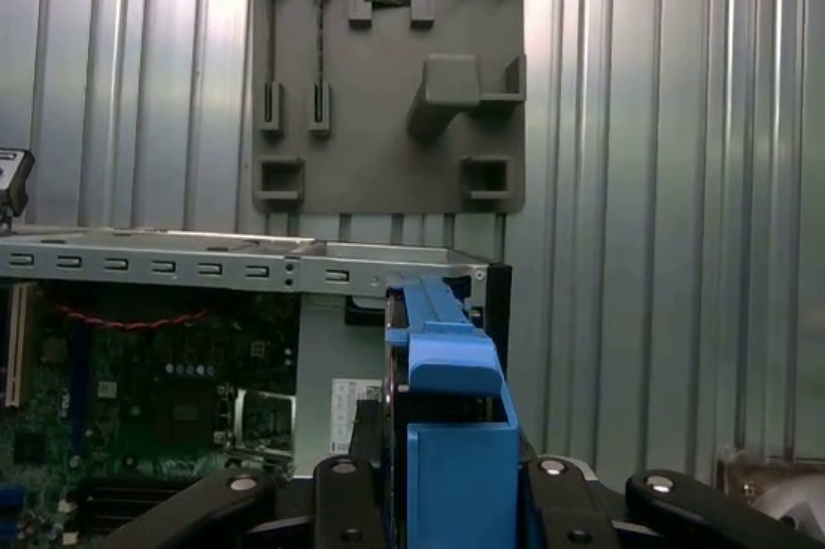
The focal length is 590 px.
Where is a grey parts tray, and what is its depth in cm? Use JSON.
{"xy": [391, 63], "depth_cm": 44.7}
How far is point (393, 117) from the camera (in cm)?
44.6
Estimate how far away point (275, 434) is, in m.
0.423
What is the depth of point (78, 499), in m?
0.412
